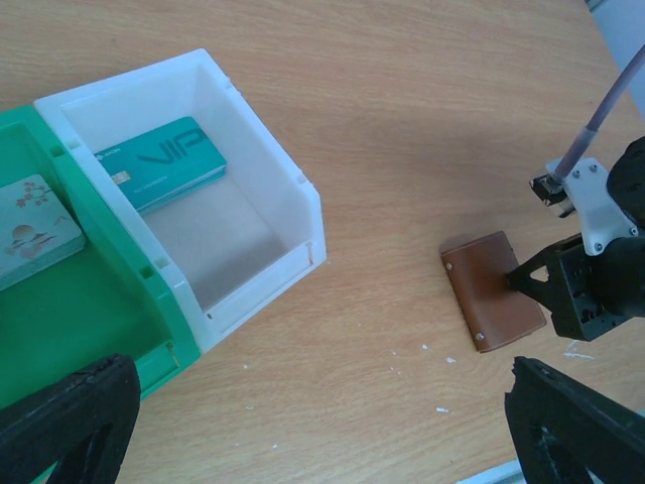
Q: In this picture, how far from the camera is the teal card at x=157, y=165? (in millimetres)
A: The teal card at x=157, y=165 is at a depth of 307 millimetres.
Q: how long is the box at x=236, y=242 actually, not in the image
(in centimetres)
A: Measured end to end, the box at x=236, y=242 is approximately 18.5 centimetres.
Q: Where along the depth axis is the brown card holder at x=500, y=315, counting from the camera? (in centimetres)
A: The brown card holder at x=500, y=315 lies at roughly 37.8 centimetres from the camera.
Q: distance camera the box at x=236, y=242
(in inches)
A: The range from the camera to the box at x=236, y=242 is 13.0 inches.
